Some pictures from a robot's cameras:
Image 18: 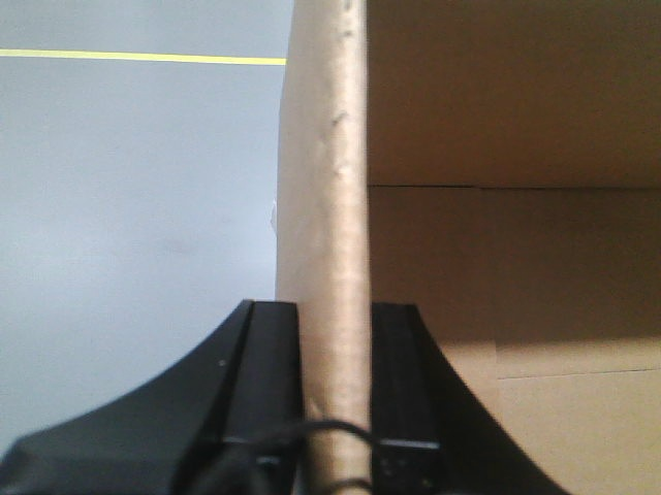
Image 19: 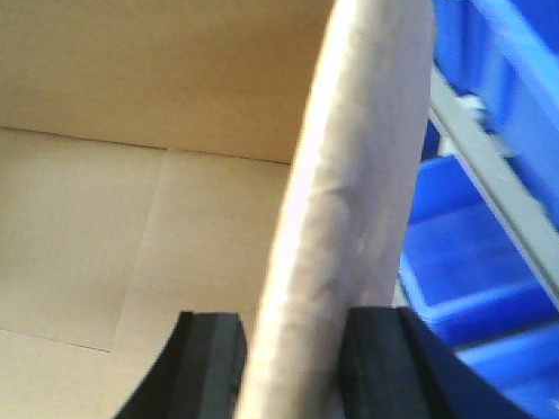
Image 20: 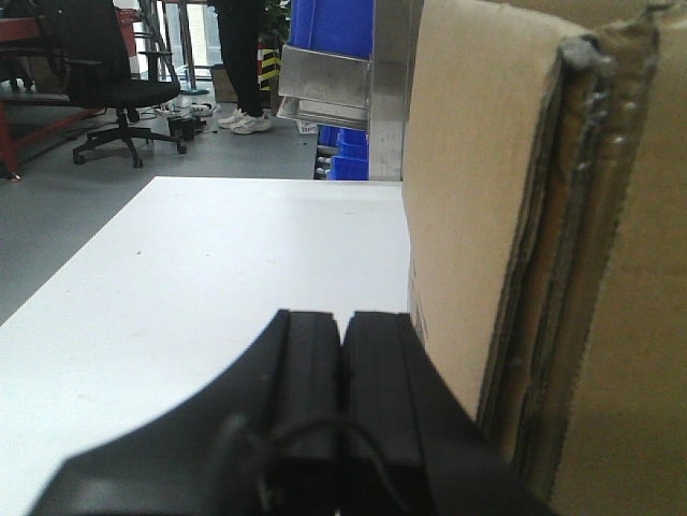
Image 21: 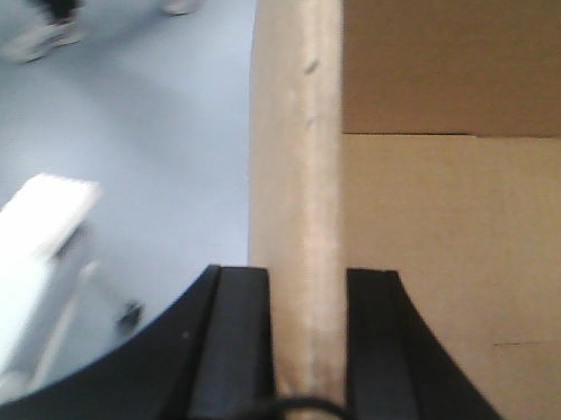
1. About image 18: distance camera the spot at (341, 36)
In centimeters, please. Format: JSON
{"value_cm": 10.3}
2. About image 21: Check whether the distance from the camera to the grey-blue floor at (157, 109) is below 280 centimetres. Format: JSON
{"value": true}
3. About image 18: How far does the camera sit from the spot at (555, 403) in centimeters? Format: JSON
{"value_cm": 32.3}
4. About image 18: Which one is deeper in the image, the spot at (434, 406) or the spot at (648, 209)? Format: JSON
{"value": "spot at (648, 209)"}
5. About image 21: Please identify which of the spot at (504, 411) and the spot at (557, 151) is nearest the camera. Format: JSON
{"value": "spot at (504, 411)"}
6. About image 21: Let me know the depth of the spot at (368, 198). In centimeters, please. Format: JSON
{"value_cm": 33.8}
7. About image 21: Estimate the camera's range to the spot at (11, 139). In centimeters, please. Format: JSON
{"value_cm": 144.1}
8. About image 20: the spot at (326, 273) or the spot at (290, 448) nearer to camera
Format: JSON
{"value": "spot at (290, 448)"}
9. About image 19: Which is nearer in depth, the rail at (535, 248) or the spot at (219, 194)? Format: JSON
{"value": "spot at (219, 194)"}
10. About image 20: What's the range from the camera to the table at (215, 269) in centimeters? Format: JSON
{"value_cm": 55.4}
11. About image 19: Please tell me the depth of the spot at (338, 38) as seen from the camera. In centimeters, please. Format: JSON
{"value_cm": 9.4}
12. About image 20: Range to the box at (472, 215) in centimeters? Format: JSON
{"value_cm": 14.7}
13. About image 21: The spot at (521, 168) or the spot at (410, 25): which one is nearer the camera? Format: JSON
{"value": "spot at (410, 25)"}
